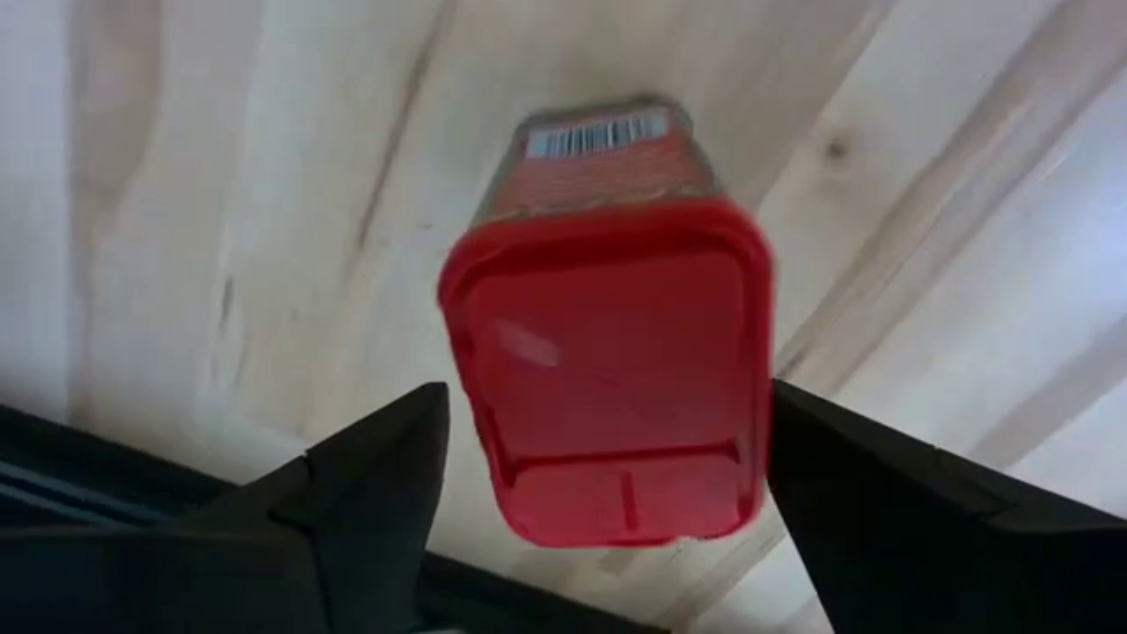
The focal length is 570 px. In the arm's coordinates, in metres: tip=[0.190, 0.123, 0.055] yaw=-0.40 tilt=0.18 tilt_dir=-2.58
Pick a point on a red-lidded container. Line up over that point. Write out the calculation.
Red-lidded container: pixel (608, 344)
Going straight down, the gripper lands at: (616, 409)
Error right in the picture ≈ -0.002 m
Error up in the picture ≈ 0.025 m
Picture right, in the arm's axes = (cos(yaw), sin(yaw)) = (cos(-0.40), sin(-0.40)) = (0.921, -0.389)
Picture up, in the arm's axes = (-sin(yaw), cos(yaw)) = (0.389, 0.921)
Move = error right × picture right + error up × picture up = -0.002 × (0.921, -0.389) + 0.025 × (0.389, 0.921) = (0.008, 0.024) m
Goal = tip + move = (0.190, 0.123) + (0.008, 0.024) = (0.198, 0.147) m
Distance to move = √(0.008² + 0.024²) = 0.025 m
Lined up before moving (within 0.02 m)? 0.025 ≥ 0.02, so no
